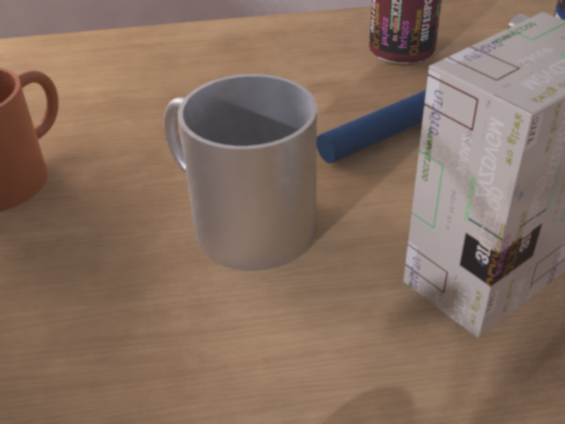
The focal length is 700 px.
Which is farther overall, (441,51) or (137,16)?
(137,16)

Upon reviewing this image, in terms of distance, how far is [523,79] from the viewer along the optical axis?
342 millimetres

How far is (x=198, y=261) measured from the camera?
0.481 metres

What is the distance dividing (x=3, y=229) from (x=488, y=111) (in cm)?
35.7

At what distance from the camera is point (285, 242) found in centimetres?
46.3

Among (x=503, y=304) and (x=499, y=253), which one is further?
(x=503, y=304)

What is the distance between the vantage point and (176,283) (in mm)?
465

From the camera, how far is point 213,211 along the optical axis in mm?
447

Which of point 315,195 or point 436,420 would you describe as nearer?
point 436,420

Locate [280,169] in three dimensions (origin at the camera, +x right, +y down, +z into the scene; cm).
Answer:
(-0.1, -2.6, 42.2)

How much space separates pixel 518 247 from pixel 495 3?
18.75 inches

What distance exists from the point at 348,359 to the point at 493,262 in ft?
0.334

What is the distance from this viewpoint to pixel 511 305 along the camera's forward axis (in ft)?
1.407

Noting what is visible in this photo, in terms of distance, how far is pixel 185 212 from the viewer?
0.521m

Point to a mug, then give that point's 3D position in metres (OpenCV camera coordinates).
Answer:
(21, 137), at (-0.192, -0.055, 0.512)

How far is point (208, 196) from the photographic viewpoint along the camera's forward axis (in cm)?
44.0

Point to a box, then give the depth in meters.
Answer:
(492,176), 0.355 meters

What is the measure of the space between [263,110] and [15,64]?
0.346m

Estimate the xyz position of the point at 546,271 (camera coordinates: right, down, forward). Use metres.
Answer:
(0.167, 0.038, 0.439)
